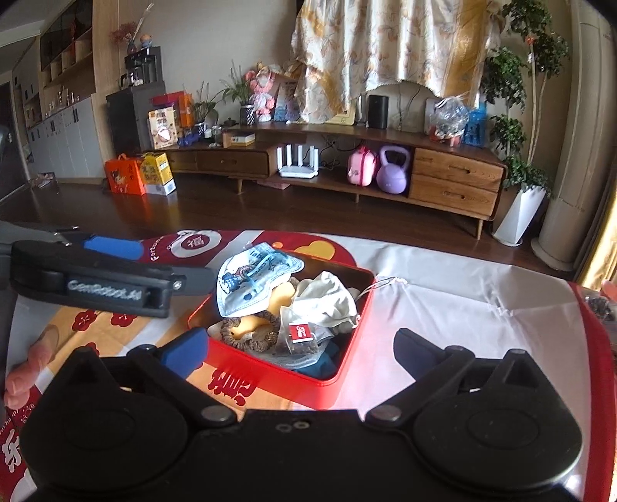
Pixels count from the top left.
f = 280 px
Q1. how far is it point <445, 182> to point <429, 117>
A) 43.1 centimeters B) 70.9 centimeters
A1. A

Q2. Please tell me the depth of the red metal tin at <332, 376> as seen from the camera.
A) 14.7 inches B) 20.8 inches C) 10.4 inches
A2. C

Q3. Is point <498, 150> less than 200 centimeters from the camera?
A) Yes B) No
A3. A

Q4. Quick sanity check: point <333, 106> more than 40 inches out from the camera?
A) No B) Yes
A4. B

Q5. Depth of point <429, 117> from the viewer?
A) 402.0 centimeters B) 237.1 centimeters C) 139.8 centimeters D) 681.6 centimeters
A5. C

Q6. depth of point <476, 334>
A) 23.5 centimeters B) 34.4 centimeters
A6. B

